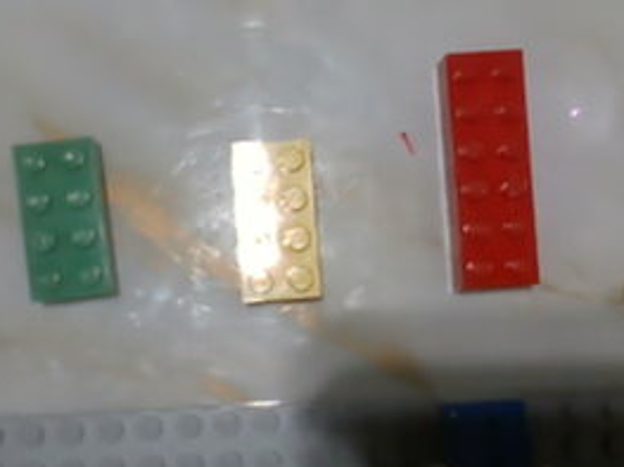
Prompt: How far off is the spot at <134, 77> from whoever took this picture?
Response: 22.6 centimetres.

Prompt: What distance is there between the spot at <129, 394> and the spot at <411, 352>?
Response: 5.9 centimetres.

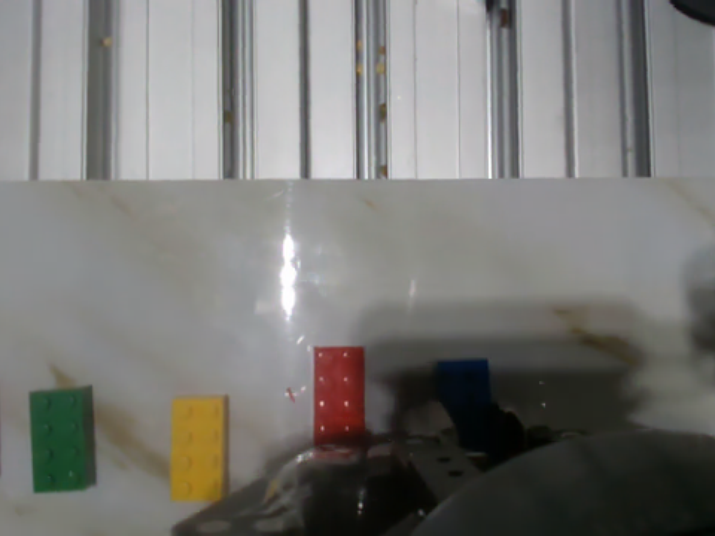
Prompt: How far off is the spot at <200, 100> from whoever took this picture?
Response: 23.0 centimetres.

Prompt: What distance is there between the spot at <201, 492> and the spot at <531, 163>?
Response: 15.4 centimetres.

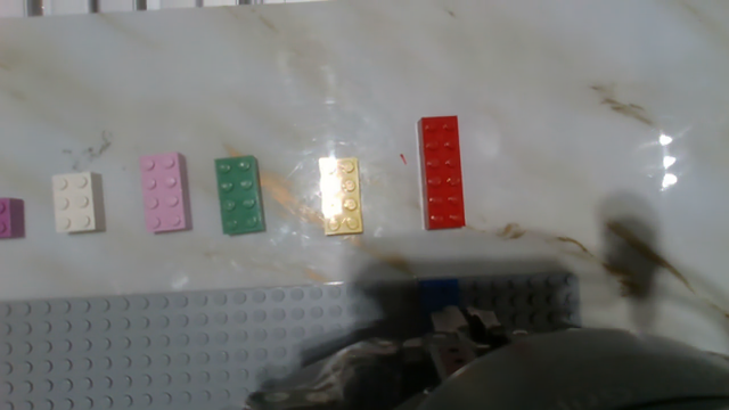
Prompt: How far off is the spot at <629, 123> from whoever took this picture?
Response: 23.7 centimetres.

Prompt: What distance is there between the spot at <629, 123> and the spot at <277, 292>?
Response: 17.6 centimetres.

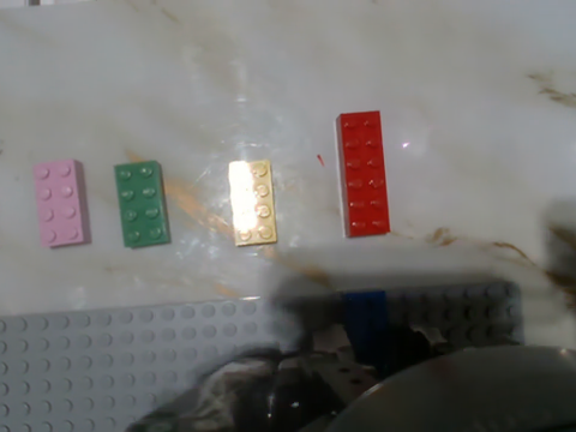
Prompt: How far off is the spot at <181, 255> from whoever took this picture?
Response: 21.5 centimetres.

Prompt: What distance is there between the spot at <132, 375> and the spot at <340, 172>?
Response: 11.5 centimetres.

